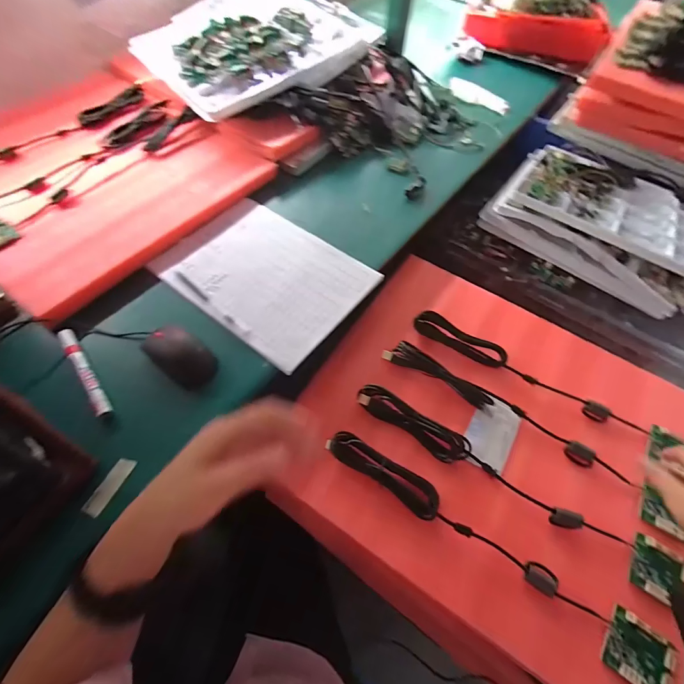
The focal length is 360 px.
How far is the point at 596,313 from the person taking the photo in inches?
26.02

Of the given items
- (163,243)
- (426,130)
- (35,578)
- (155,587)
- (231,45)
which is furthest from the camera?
(426,130)

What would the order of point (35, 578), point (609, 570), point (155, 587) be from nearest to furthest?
point (155, 587) → point (35, 578) → point (609, 570)

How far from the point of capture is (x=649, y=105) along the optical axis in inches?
26.03

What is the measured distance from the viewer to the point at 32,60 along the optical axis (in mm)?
717

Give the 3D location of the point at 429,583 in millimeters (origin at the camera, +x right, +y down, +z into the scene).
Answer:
(98, 271, 403)

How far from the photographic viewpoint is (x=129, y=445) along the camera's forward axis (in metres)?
0.41

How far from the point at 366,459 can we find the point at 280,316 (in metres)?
0.22

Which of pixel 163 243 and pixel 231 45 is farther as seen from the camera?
pixel 231 45

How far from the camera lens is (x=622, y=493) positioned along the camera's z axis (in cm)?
44.3

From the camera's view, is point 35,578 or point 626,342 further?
point 626,342

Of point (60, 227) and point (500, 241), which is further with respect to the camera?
point (500, 241)

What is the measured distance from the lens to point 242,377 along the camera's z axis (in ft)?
1.50

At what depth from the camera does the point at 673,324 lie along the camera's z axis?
2.033 feet

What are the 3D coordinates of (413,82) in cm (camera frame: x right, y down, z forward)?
(15.0, -54.5, 75.7)

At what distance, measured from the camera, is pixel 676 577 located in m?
0.39

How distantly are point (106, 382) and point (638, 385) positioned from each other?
0.72 meters

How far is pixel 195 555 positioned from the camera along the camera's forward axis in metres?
0.32

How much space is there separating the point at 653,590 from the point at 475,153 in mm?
714

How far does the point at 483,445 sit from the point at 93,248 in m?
0.60

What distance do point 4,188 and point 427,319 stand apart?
26.80 inches

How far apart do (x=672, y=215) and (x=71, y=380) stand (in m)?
1.00

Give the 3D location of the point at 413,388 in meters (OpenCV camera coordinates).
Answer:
(0.101, 0.066, 0.511)
